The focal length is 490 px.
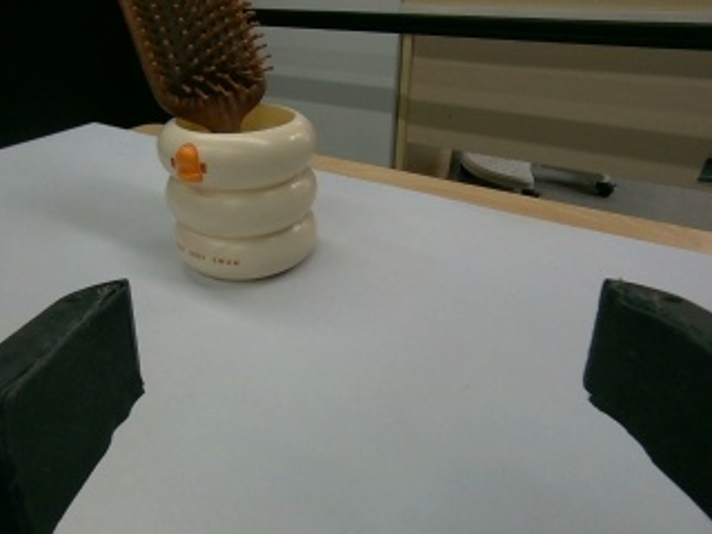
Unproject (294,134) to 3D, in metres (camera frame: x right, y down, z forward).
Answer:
(-0.038, -0.081, 0.293)

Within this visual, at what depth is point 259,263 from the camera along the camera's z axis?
1.020ft

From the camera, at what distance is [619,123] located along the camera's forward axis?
1.278m

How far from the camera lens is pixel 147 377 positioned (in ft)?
0.798

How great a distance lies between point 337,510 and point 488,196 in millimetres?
387

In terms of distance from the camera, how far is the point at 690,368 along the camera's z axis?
3.00 inches

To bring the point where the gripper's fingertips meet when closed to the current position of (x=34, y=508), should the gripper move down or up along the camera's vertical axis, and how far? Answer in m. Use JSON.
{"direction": "down", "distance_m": 0.025}

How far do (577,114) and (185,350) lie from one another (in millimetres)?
1327

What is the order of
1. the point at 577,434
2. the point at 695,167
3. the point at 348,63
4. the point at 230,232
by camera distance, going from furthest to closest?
the point at 348,63 > the point at 695,167 > the point at 230,232 > the point at 577,434

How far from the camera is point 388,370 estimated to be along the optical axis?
0.842 ft

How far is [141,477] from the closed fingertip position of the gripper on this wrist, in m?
0.146

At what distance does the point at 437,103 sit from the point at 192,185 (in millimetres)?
1315

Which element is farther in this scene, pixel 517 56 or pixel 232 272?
pixel 517 56

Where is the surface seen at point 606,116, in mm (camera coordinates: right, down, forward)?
(636, -384, 1284)

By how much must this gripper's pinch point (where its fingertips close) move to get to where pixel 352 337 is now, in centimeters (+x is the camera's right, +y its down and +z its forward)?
(-0.2, 3.4, 16.6)

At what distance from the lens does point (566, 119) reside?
1.335m

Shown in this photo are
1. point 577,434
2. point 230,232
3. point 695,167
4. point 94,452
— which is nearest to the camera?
point 94,452

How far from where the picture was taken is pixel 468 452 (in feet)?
0.706

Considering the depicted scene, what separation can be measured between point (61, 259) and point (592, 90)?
130.9 cm

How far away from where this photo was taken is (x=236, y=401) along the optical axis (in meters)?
0.233

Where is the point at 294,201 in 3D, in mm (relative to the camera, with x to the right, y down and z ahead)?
(-40, -42, 307)

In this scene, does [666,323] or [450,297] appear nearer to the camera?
[666,323]

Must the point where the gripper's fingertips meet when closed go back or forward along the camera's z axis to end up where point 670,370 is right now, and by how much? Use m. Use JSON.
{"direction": "back", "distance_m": 0.033}

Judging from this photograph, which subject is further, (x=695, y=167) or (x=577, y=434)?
(x=695, y=167)

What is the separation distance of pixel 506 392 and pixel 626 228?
0.931ft

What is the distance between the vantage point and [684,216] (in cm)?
185.0

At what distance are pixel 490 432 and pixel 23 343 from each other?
20.4 centimetres
